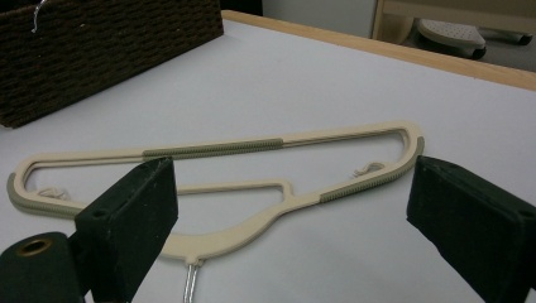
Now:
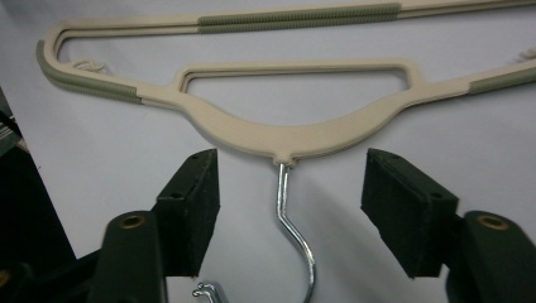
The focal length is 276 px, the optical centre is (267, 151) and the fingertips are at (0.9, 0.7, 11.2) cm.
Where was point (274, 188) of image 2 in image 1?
[184, 284]
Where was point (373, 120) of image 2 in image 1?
[256, 226]
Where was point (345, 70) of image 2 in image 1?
[243, 188]
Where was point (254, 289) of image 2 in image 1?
out of view
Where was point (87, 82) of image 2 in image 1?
[48, 207]
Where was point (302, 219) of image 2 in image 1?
out of view
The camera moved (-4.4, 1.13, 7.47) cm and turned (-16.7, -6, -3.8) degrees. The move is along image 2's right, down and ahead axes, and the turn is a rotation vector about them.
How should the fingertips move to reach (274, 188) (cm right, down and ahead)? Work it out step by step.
In image 1: (184, 284)
Lens distortion: small
With the camera's turn undone = (184, 284) rotated by (16.7, 6, 3.8) degrees = (215, 189)
Shift in x = 215 − 274 = -59 px
Pixels from centre = 215 − 267 = -52 px
Depth = (focal length × move right − pixels from centre × move ahead) ÷ shift = (276 × (-4.4) − (-52) × 7.47) ÷ (-59) = (-1214.4 − (-388.44)) ÷ (-59) = -825.96 ÷ (-59) = 14.0 cm
Right of the camera = (x − centre x) × depth ÷ focal length = (274 − 267) × 14.0 ÷ 276 = 0.4 cm
Down from the camera = (y − centre y) × depth ÷ focal length = (188 − 151) × 14.0 ÷ 276 = 1.9 cm
Offset = (right, down, depth) − fingertips = (0.4, 1.9, 14.0) − (0.9, 0.7, 11.2) = (-0.5, 1.2, 2.8) cm
Is that point where the fingertips would close? no
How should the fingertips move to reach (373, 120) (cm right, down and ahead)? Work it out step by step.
In image 1: (256, 226)
Lens distortion: small
With the camera's turn undone = (256, 226) rotated by (16.7, 6, 3.8) degrees = (283, 144)
Shift in x = 283 − 373 = -90 px
Pixels from centre = 283 − 267 = 16 px
Depth = (focal length × move right − pixels from centre × move ahead) ÷ shift = (276 × (-4.4) − 16 × 7.47) ÷ (-90) = (-1214.4 − 119.52) ÷ (-90) = -1333.92 ÷ (-90) = 14.8 cm
Right of the camera = (x − centre x) × depth ÷ focal length = (373 − 267) × 14.8 ÷ 276 = 5.7 cm
Down from the camera = (y − centre y) × depth ÷ focal length = (120 − 151) × 14.8 ÷ 276 = -1.7 cm
Offset = (right, down, depth) − fingertips = (5.7, -1.7, 14.8) − (0.9, 0.7, 11.2) = (4.8, -2.4, 3.6) cm
Is that point where the fingertips would close? no
